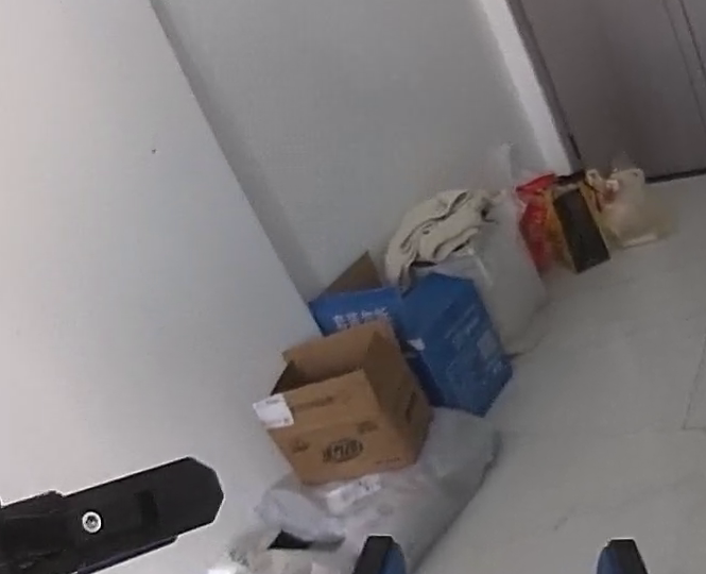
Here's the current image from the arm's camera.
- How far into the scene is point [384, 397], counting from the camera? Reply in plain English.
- From the look of it, point [384, 397] is 1.15 m from the camera.
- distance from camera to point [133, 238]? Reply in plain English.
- Point [133, 238] lies at roughly 1.16 m from the camera.
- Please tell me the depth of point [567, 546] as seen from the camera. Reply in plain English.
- From the look of it, point [567, 546] is 0.96 m from the camera.
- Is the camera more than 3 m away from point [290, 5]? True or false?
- false
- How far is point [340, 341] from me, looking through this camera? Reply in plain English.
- The distance from the camera to point [340, 341] is 1.28 m.
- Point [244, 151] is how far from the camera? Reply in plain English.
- The estimated depth of point [244, 151] from the camera is 1.41 m.
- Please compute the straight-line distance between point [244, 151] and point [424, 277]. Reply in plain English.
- Point [244, 151] and point [424, 277] sit about 0.50 m from each other.
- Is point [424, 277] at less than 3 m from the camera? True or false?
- true
